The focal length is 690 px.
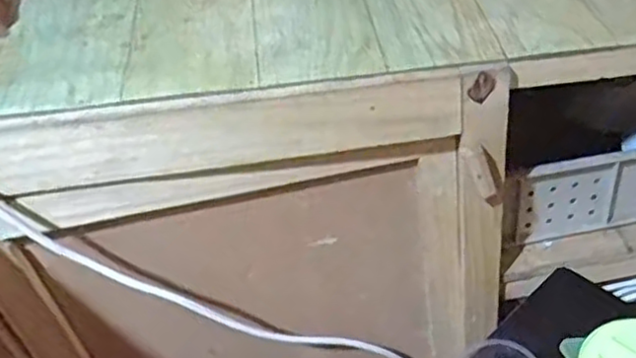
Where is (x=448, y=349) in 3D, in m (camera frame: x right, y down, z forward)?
(0.187, 0.246, 0.972)

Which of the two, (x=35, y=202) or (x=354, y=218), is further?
(x=354, y=218)

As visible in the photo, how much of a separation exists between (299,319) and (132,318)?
19.9 cm

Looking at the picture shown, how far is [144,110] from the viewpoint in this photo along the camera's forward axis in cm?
70.8

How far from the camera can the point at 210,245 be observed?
861 millimetres

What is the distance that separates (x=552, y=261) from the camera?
93.0cm

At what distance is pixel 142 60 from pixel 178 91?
7.4 cm

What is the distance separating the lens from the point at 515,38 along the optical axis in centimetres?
74.1

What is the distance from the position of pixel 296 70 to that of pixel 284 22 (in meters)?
0.100

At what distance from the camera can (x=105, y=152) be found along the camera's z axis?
73.7 cm

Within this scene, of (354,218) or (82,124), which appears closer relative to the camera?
(82,124)

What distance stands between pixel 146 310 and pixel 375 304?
0.282 meters

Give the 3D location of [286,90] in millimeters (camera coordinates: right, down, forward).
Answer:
(-25, -84, 710)

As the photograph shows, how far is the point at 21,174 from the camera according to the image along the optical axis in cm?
74.5

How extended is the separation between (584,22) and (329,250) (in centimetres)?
41.0

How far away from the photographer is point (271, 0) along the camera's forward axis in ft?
2.791

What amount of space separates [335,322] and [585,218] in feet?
1.237

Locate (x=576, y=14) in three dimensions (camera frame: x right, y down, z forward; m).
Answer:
(0.293, -0.189, 0.764)

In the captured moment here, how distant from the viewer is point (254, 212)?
2.754ft

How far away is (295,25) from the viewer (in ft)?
2.623
